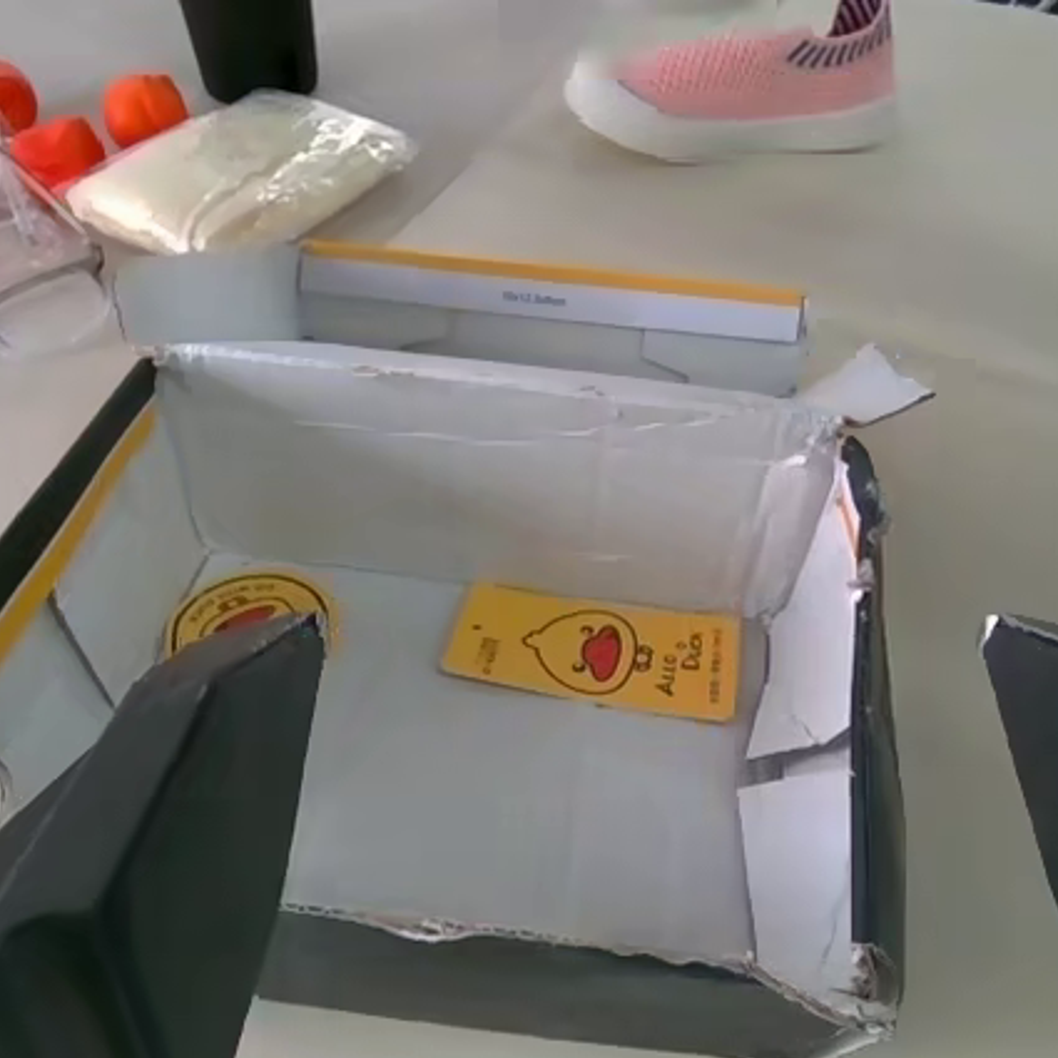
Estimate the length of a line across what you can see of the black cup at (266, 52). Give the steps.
Physical size ≈ 5.2 cm
Opposite edges: (195, 52), (314, 52)
Size in the image = 314 − 195 = 119 px
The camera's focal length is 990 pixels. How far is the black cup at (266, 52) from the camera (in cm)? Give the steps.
Depth = focal length × physical size / size in the image = 990 × 5.2 / 119 = 43.3 cm
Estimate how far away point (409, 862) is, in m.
0.215
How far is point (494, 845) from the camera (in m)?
0.219
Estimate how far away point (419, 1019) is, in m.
0.193
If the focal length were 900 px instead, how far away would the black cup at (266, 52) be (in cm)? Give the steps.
Depth = focal length × physical size / size in the image = 900 × 5.2 / 119 = 39.3 cm
